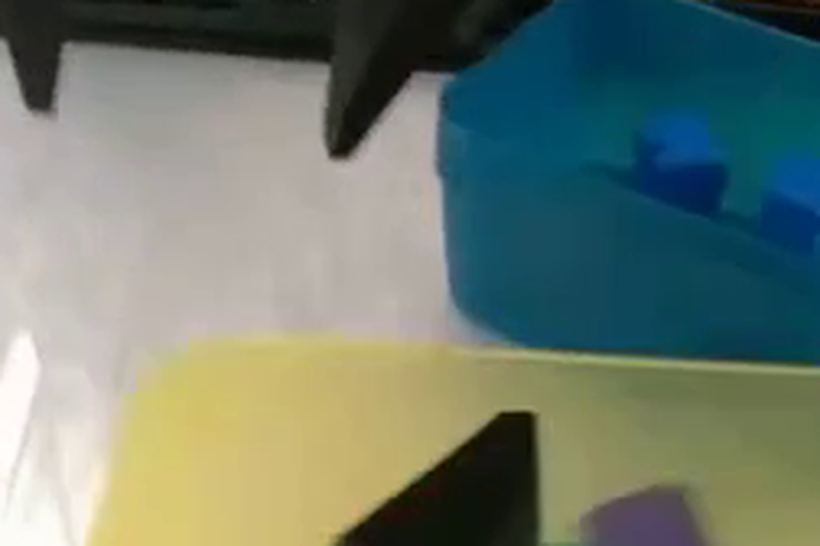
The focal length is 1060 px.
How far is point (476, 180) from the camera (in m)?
0.282
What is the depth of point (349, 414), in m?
0.212
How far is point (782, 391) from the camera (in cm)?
22.6
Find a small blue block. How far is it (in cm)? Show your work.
Location: (678, 160)
Edge pixels: (636, 162), (724, 162)
Size in pixels = 724 - 636 = 88 px
Actual size ≈ 3.0 cm
Distance = focal length × actual size / size in pixels = 1060 × 3.0 / 88 = 36.1 cm
